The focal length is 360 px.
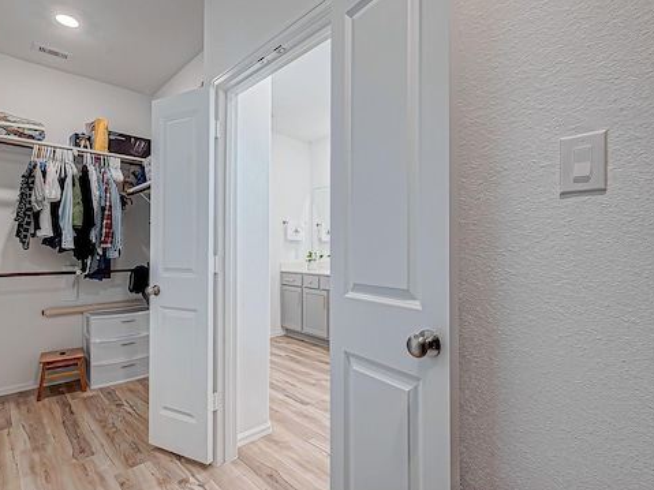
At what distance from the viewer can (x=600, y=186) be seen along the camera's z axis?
74cm

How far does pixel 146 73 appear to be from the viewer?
3.13 metres

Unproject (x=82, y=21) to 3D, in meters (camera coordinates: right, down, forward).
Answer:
(-1.67, -1.53, 2.39)

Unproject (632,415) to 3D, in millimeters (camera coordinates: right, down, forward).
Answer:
(575, 322, 706)

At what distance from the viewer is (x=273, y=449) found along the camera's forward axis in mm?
2030

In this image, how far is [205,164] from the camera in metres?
1.84

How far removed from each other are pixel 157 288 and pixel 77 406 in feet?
4.42

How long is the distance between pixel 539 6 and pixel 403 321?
78 cm

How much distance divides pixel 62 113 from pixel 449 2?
3449mm

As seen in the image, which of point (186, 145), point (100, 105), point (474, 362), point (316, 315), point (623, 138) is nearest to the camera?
point (623, 138)

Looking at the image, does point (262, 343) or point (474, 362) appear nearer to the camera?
point (474, 362)

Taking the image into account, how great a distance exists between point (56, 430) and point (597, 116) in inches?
118

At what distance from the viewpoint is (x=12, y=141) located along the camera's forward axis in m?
2.52

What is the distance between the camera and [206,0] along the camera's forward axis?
207cm

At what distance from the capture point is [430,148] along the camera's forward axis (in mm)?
847

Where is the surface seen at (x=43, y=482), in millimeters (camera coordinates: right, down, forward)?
(-1372, 1145, 1682)

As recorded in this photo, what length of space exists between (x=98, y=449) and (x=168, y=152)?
1721 millimetres

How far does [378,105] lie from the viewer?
0.99 metres

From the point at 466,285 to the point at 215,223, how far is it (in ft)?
4.42

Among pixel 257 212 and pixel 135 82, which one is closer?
pixel 257 212

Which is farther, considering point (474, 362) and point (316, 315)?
point (316, 315)

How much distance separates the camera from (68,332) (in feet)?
9.98

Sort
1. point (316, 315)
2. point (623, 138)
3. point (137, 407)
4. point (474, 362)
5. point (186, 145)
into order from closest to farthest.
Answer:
1. point (623, 138)
2. point (474, 362)
3. point (186, 145)
4. point (137, 407)
5. point (316, 315)
